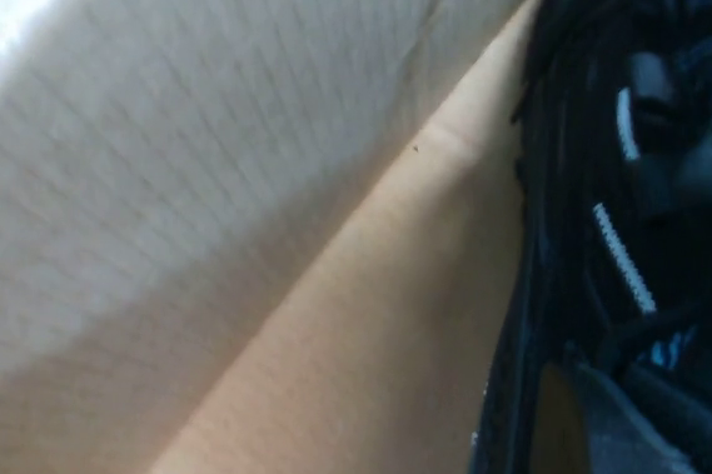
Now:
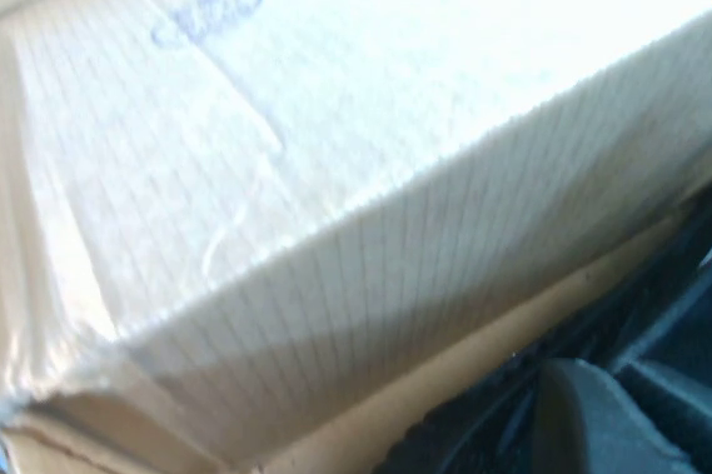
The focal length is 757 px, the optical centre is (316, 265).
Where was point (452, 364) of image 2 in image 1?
[299, 306]
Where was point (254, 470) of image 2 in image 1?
out of view
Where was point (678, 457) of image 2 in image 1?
on the gripper
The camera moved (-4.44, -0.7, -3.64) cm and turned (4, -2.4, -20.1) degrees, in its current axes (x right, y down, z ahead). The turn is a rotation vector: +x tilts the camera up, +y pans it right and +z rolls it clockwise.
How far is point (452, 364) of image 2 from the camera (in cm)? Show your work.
Same point in image 1: (299, 306)
Lens distortion: small
With the camera's turn undone = (299, 306) rotated by (-4, 2.4, 20.1) degrees = (308, 355)
Shift in x = 308 - 452 = -144 px
Pixels from centre = 308 - 316 = -8 px
Depth = (focal length × move right - pixels from centre × move ahead) / shift = (757 × (-4.44) - (-8) × (-3.64)) / (-144) = (-3361.08 - 29.12) / (-144) = -3390.2 / (-144) = 23.5 cm
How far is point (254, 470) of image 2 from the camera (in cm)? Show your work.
Same point in image 1: out of view, so can't triangulate
Estimated depth ≈ 22.7 cm
